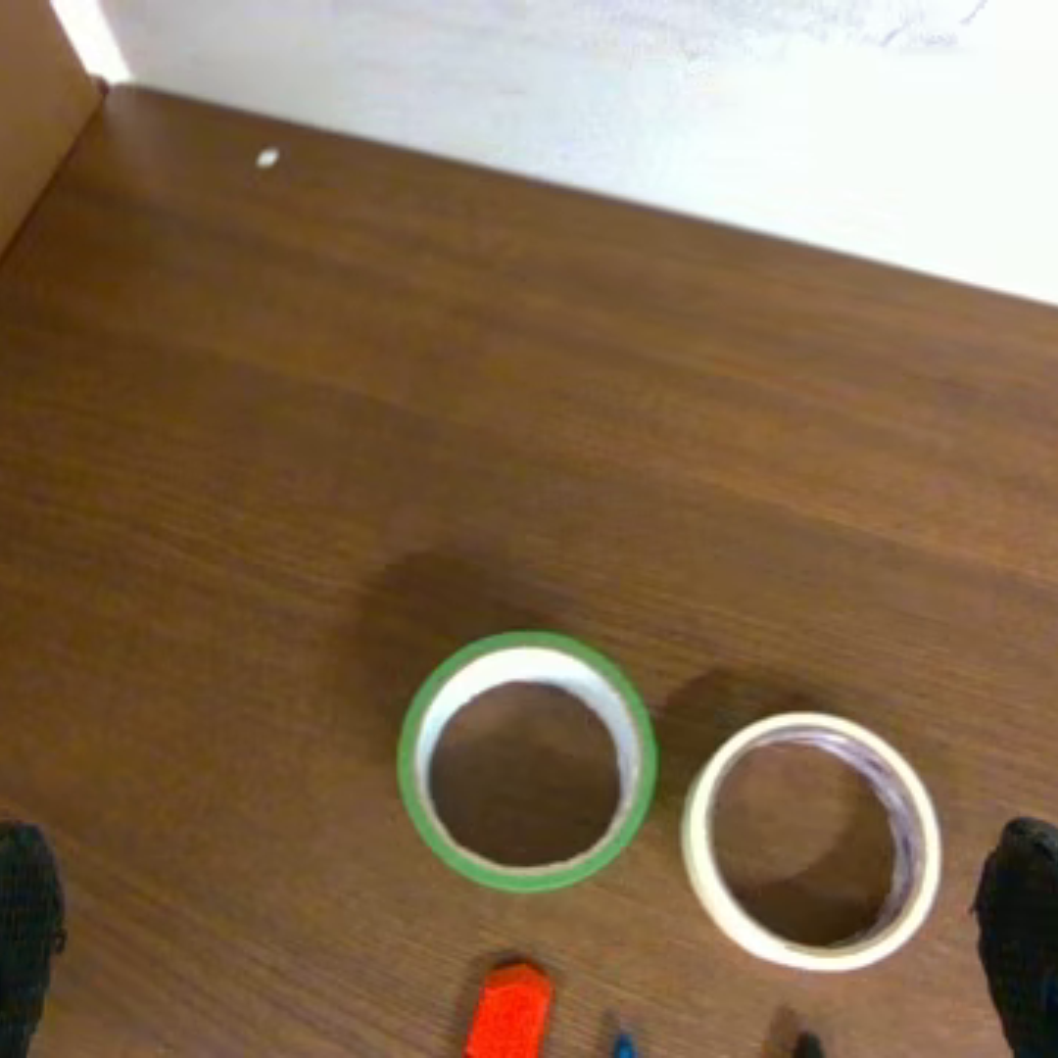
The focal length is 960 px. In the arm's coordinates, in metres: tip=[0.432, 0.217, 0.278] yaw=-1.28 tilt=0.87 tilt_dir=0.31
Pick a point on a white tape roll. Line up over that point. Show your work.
White tape roll: pixel (797, 730)
Where the gripper would land: (534, 927)
Error right in the image ≈ 0.102 m
Error up in the image ≈ 0.072 m
Image right, in the arm's axes = (cos(yaw), sin(yaw)) = (cos(-1.28), sin(-1.28)) = (0.287, -0.958)
Image up, in the arm's axes = (-sin(yaw), cos(yaw)) = (0.958, 0.287)
Move = error right × image right + error up × image up = 0.102 × (0.287, -0.958) + 0.072 × (0.958, 0.287) = (0.098, -0.077) m
New position = tip + move = (0.432, 0.217) + (0.098, -0.077) = (0.530, 0.140) m
Length of the move = √(0.098² + (-0.077)²) = 0.125 m
Lined up to begin with (within 0.02 m)? 0.125 ≥ 0.02, so no
